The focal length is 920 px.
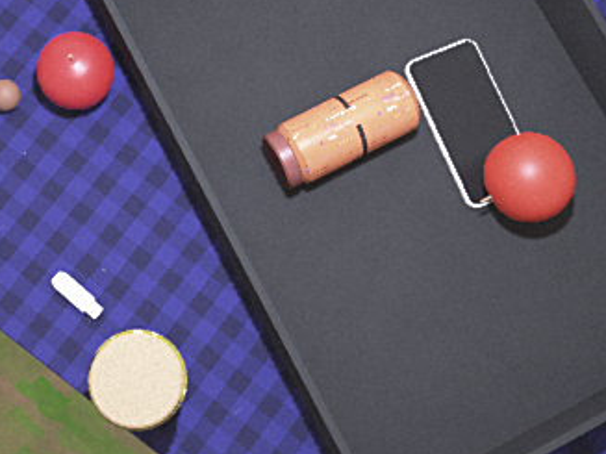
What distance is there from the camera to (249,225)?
879mm

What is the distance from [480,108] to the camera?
3.012 ft

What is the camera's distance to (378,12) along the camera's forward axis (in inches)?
36.55

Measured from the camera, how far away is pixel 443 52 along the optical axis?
36.29 inches

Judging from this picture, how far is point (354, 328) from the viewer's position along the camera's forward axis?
878 mm

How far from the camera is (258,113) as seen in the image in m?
0.897

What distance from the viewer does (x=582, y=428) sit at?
0.818 meters

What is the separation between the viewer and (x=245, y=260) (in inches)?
31.55
